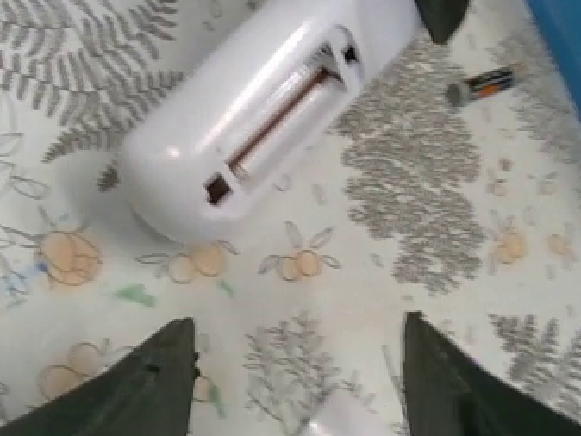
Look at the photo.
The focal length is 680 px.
How much distance separates the camera from the spot at (462, 233)? Tell me briefly.
Answer: Roughly 0.27m from the viewpoint.
Find the depth of the spot at (421, 131). Tell me briefly.
Answer: Estimated at 0.28m.
I want to know how far the spot at (428, 174) is from the camera. Tell me briefly.
Answer: Maybe 0.27m.
When you look at this picture and think about how far things are from the camera, which would you say is nearer, the spot at (330, 12) or the spot at (152, 286)? Tell me briefly.
Answer: The spot at (330, 12) is closer to the camera.
How much farther into the scene does the spot at (195, 178) lie than the spot at (66, 435)? Tell me briefly.
Answer: That's about 0.09m.
